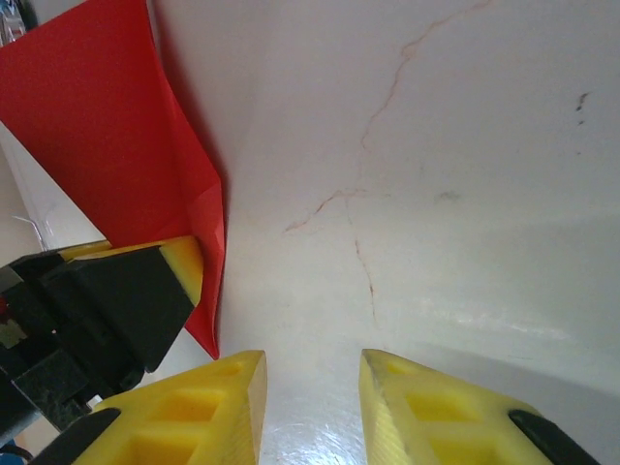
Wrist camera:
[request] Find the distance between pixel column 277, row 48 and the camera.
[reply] 13.1 centimeters.
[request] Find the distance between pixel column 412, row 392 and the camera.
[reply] 7.1 centimeters.
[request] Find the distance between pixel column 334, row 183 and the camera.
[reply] 13.1 centimeters.
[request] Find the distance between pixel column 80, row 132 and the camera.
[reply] 17.9 centimeters.
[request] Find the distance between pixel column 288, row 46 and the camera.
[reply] 12.7 centimeters.
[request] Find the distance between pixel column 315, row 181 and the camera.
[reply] 13.7 centimeters.
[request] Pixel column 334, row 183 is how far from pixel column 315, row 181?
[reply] 0.9 centimeters.
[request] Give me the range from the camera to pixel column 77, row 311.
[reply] 15.5 centimeters.
